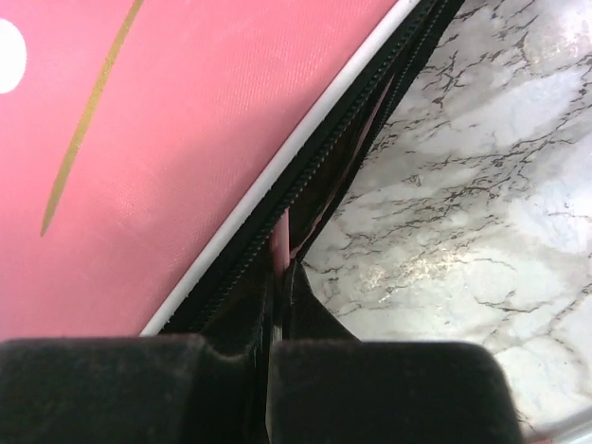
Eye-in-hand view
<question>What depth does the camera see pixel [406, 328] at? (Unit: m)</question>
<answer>0.233 m</answer>
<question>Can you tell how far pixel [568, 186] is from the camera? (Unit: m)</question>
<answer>0.176 m</answer>
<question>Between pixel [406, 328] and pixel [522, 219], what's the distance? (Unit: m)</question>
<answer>0.094 m</answer>
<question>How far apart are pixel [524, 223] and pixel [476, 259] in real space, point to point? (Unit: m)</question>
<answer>0.030 m</answer>
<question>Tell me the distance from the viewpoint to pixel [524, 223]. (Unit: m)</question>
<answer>0.188 m</answer>
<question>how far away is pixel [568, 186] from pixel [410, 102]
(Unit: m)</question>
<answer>0.087 m</answer>
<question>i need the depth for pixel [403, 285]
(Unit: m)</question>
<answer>0.226 m</answer>
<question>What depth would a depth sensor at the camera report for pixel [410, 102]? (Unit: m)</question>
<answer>0.197 m</answer>
